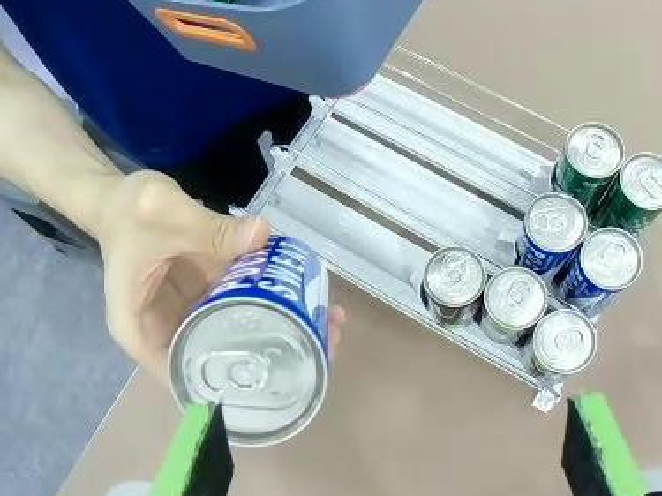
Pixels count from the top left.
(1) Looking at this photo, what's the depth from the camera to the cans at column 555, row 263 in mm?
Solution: About 503 millimeters from the camera.
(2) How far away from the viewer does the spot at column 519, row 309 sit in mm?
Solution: I'd say 488 millimeters.
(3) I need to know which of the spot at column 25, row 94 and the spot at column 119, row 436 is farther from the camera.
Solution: My answer is the spot at column 119, row 436.
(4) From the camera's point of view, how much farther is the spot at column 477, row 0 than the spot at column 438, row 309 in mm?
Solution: The spot at column 477, row 0 is farther by 183 millimeters.
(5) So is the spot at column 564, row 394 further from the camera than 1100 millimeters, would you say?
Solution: No.
